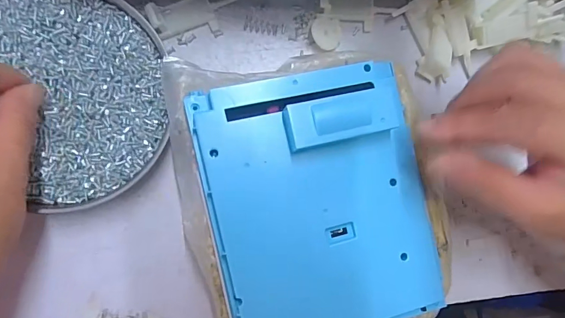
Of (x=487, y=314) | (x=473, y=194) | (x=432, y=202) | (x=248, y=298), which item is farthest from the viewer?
(x=487, y=314)

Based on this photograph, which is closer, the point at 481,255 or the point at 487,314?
the point at 481,255

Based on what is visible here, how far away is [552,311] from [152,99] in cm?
69.4

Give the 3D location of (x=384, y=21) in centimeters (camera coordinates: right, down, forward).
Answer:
(7.7, -10.2, 29.4)

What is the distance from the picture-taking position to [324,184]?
22.4 centimetres

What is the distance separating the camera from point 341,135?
0.214m

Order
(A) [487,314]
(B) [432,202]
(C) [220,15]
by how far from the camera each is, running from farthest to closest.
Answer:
(A) [487,314] → (C) [220,15] → (B) [432,202]

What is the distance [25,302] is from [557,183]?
1.048 ft

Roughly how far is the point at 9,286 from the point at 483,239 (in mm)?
330

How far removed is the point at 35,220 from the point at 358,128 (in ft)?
0.698

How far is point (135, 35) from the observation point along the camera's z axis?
25.5cm

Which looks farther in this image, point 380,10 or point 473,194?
point 380,10

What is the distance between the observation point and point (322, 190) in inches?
8.81

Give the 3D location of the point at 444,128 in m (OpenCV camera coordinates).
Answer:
(0.082, -0.015, 0.194)

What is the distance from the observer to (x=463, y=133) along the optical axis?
19.0cm

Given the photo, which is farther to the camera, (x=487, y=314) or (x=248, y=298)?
(x=487, y=314)

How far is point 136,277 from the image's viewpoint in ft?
0.895

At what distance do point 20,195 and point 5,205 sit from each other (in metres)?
0.010

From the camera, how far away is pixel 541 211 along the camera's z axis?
19.4 centimetres

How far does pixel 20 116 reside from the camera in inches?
8.75

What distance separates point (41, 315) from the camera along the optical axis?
0.266 metres

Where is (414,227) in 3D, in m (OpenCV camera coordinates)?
(0.079, 0.041, 0.231)

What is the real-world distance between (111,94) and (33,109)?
0.141 ft
